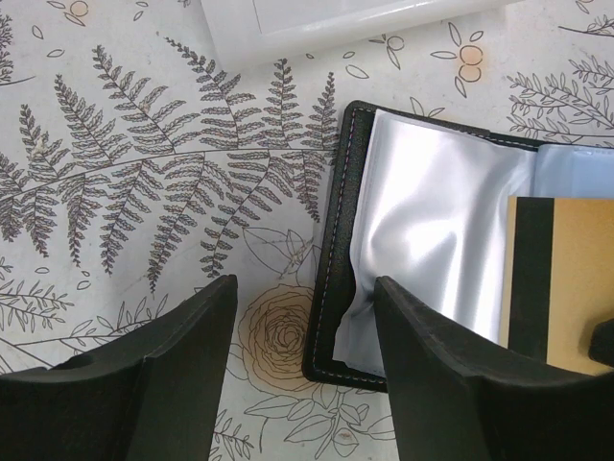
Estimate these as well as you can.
is the thin tan credit card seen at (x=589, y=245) left of the jaws
1) No
2) Yes
1

What's the approach distance from the fingertips to the thin tan credit card in mm?
9 mm

In which direction and by how much should the end effector translate sideways to align with the black card holder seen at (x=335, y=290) in mm?
right 10 mm

